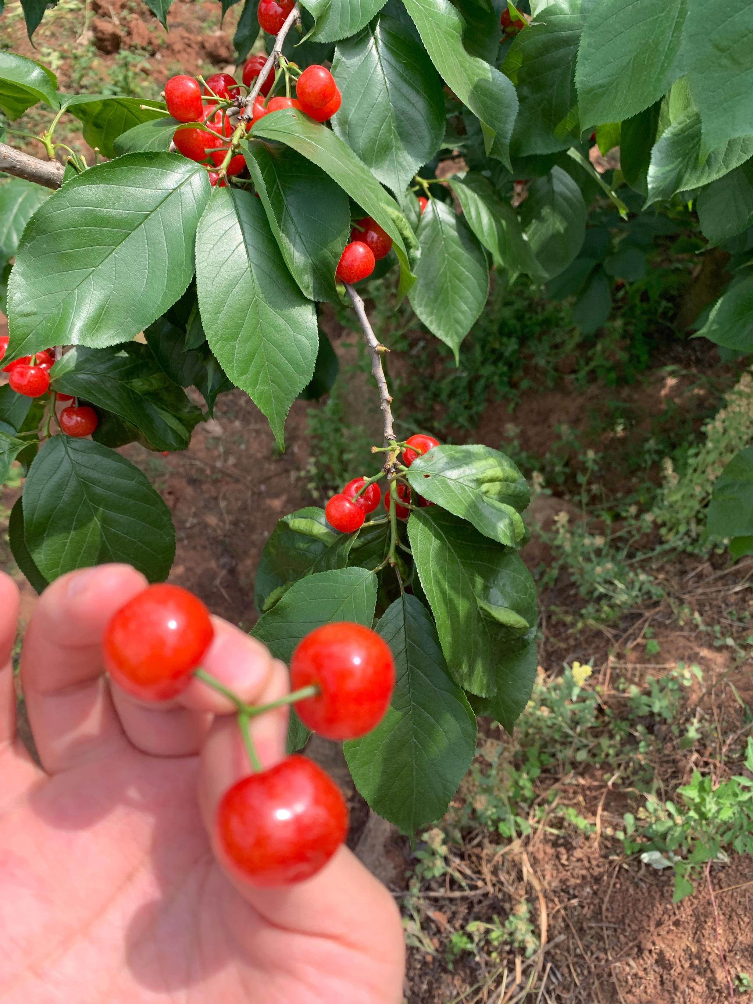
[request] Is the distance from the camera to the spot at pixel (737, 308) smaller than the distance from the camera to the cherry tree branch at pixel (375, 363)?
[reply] no
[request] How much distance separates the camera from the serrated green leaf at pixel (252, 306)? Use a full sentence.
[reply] From the viewpoint of this photo, the serrated green leaf at pixel (252, 306) is 36.9 cm away.
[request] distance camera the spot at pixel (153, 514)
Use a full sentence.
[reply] The spot at pixel (153, 514) sits 43.4 cm from the camera.
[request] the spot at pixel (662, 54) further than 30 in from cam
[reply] no
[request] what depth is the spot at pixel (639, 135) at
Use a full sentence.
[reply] The spot at pixel (639, 135) sits 46.1 cm from the camera.
